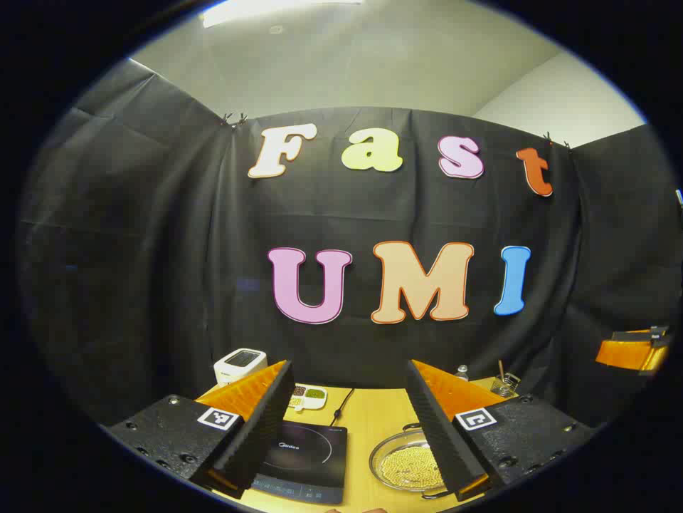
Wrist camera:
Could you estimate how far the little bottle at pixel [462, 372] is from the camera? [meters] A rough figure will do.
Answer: 0.54 meters
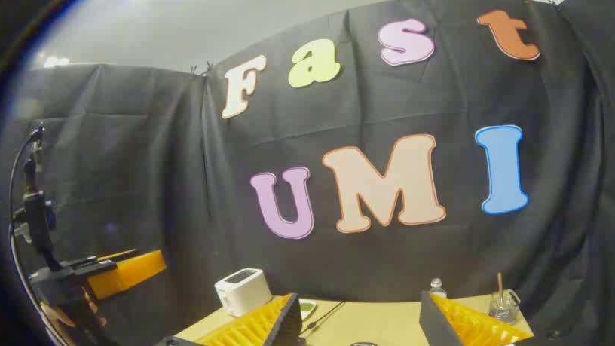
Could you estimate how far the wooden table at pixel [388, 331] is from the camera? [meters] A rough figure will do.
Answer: 0.56 meters
